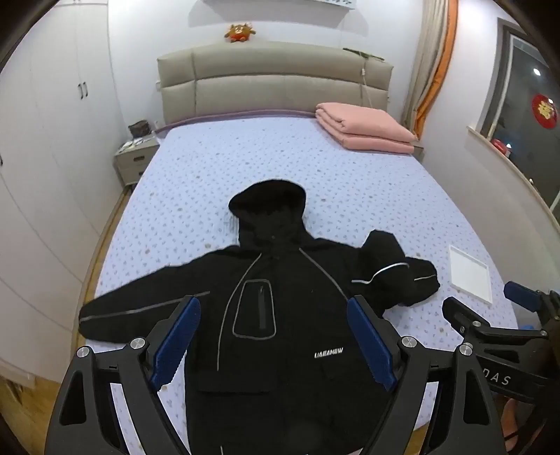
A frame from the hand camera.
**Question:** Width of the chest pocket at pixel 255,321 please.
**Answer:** Approx. 10.0 cm

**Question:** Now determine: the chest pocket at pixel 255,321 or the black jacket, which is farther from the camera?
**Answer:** The chest pocket

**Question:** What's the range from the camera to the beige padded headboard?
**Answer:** Approx. 125.5 cm

